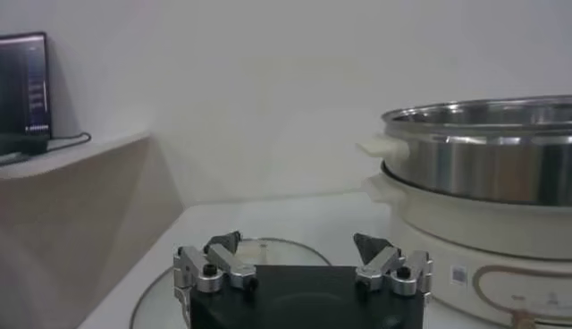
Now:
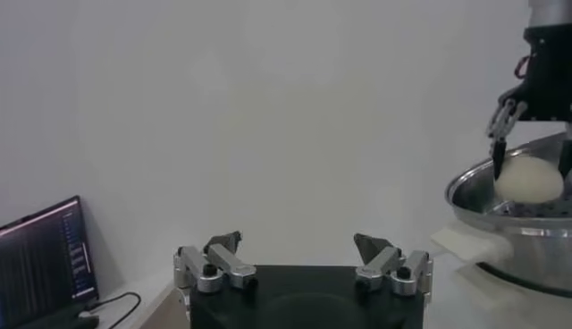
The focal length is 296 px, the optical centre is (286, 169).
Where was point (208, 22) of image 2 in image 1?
out of view
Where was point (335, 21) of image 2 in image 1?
out of view
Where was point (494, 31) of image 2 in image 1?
out of view
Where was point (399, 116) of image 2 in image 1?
[379, 51]
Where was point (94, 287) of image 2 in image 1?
[48, 125]
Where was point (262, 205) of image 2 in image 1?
[228, 97]
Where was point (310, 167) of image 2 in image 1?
[283, 74]
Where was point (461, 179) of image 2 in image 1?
[404, 111]
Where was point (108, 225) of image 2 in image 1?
[73, 73]
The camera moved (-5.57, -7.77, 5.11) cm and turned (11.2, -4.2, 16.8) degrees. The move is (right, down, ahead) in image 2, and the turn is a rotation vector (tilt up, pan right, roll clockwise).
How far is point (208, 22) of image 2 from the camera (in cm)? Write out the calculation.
Match in image 1: out of view, so can't triangulate
Estimated depth ~ 66.3 cm
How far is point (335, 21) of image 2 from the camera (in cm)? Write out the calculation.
Match in image 1: out of view, so can't triangulate
Estimated depth ~ 64.2 cm
